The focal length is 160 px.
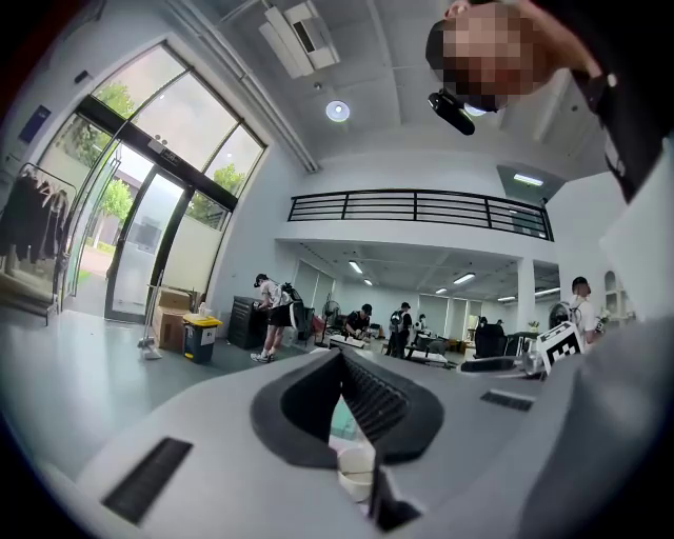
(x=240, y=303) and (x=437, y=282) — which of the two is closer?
(x=240, y=303)

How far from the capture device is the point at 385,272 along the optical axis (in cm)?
506.6

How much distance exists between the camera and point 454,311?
5.444 m

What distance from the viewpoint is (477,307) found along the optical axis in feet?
16.988

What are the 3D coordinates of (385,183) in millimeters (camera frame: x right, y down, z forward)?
(1116, -1971, 3292)

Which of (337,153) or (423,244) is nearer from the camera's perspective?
(423,244)

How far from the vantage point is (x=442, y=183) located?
282.9 centimetres

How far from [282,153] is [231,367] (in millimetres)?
4730

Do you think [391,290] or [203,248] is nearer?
[203,248]

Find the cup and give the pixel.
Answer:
(356,471)

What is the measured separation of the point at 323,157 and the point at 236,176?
2543 millimetres

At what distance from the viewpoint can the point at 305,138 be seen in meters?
3.826

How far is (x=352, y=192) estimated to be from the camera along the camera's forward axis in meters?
3.433

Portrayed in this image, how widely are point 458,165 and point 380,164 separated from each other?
6.180ft

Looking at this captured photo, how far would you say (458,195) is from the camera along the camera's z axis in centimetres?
262.1

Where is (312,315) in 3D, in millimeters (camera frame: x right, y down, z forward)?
(-790, 1453, 4919)

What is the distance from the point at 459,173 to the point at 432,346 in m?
4.685

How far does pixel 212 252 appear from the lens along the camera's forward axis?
8.618 feet
